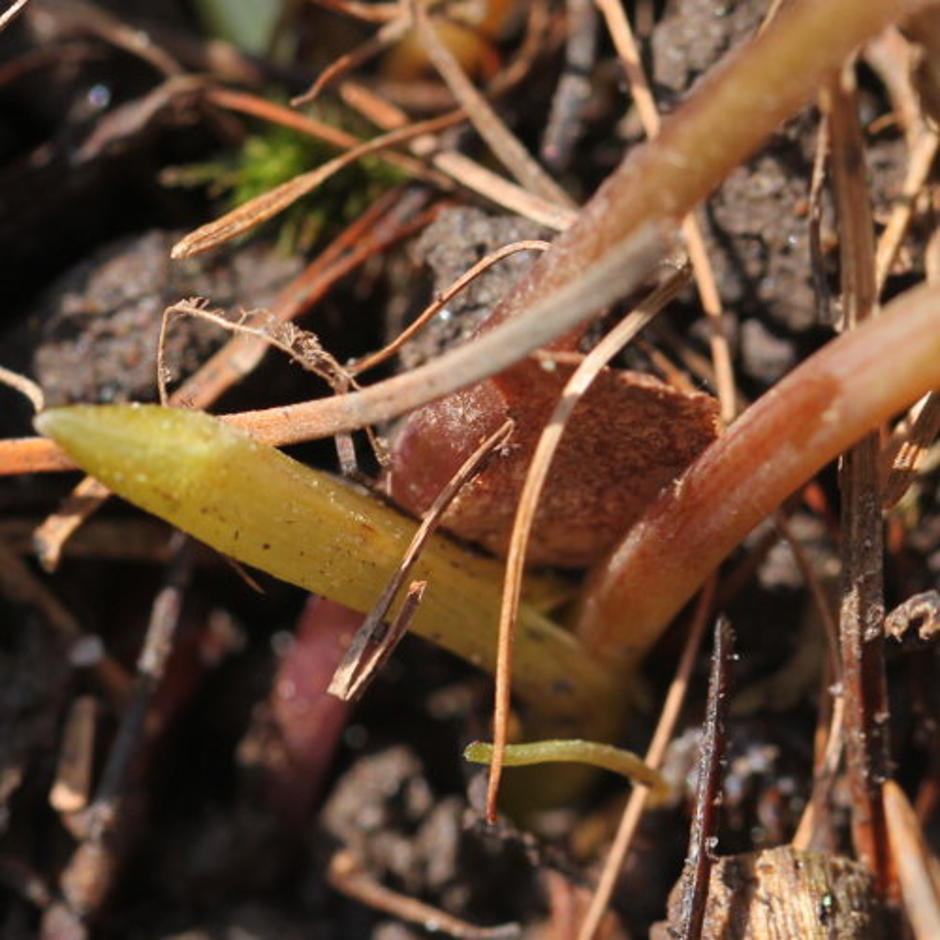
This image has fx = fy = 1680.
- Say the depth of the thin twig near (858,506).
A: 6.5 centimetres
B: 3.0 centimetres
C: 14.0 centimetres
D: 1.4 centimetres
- A
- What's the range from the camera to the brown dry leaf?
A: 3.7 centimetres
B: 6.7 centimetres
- B
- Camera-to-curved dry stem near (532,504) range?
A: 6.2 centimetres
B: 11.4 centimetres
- A
